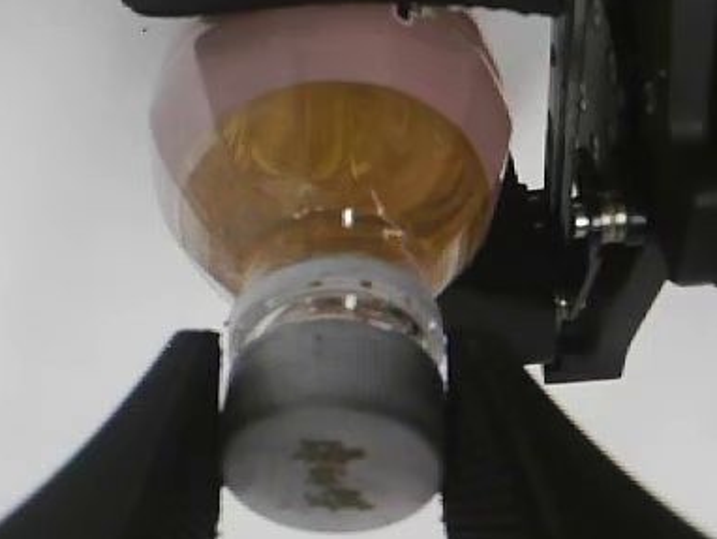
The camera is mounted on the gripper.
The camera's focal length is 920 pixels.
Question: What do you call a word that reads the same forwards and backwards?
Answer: A palindrome

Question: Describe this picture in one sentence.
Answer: A clear bottle with amber-coloured contents, a pinkish band and a grey cap is held between two dark gripper fingers, with black mechanical parts to the right.

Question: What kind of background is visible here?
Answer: The background is a plain, whitish surface.

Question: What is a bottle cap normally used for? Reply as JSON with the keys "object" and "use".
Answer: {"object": "bottle cap", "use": "closing a bottle so its contents don't spill"}

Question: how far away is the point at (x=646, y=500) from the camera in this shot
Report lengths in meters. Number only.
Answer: 0.083

